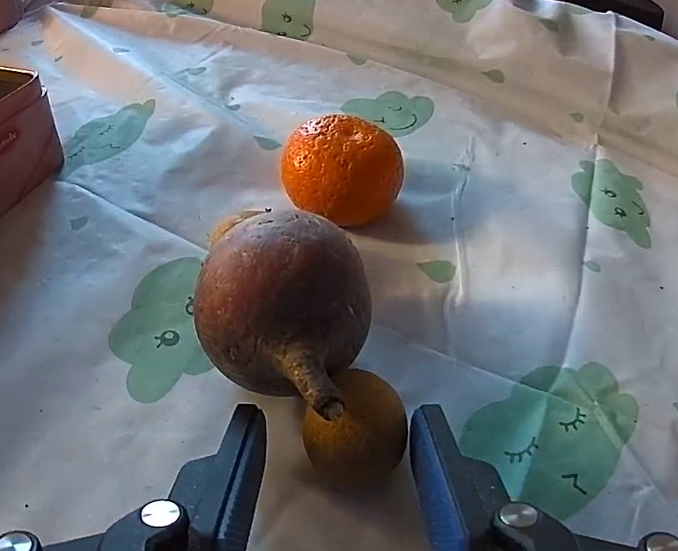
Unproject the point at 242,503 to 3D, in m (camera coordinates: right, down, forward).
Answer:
(-0.018, 0.042, 0.085)

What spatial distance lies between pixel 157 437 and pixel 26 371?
0.05 m

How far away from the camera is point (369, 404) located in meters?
0.11

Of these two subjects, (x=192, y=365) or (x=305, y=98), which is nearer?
(x=192, y=365)

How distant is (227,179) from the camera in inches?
8.09

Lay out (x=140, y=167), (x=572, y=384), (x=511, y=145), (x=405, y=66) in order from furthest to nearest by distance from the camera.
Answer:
(x=405, y=66) > (x=511, y=145) > (x=140, y=167) > (x=572, y=384)

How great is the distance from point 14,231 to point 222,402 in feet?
0.42

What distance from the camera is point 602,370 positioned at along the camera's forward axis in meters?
0.14

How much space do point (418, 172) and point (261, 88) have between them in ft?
0.37

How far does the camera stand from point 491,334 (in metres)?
0.16

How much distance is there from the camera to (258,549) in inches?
4.29

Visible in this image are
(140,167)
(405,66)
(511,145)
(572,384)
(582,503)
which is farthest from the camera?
(405,66)

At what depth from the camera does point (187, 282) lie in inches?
6.55

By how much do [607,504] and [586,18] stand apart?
0.29 meters

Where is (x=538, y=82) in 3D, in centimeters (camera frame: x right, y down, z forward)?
(11.8, -11.4, 26.3)

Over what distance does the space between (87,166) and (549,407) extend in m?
0.21

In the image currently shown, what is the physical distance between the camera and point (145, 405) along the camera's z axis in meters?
0.14

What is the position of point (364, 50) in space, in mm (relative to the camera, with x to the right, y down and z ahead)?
(16, -144, 299)

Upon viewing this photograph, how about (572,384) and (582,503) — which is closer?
(582,503)

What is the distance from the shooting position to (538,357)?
0.15m

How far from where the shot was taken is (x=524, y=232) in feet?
0.62

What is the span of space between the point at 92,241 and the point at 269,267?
0.10 meters

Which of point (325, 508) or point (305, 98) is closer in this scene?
point (325, 508)
